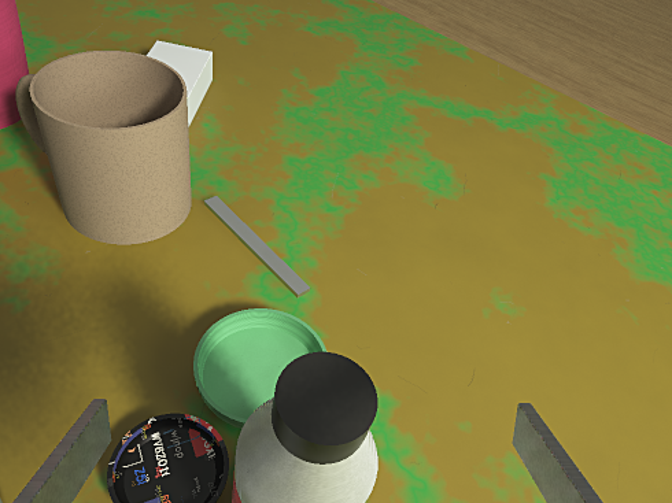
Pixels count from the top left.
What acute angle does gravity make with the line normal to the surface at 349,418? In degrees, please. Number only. 0
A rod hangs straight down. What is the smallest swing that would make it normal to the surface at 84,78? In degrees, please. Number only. 90
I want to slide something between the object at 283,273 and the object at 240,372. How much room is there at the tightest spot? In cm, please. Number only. 2.8
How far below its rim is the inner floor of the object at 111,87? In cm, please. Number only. 8.6
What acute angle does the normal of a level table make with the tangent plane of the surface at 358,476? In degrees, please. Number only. 23
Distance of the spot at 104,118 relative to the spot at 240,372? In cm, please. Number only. 20.9
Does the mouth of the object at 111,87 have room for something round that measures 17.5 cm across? No.
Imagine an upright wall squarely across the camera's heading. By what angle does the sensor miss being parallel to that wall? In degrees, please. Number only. 45
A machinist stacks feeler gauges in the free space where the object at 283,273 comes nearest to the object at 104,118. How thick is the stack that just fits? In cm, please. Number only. 0.9
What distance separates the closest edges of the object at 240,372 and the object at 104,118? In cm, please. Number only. 9.1
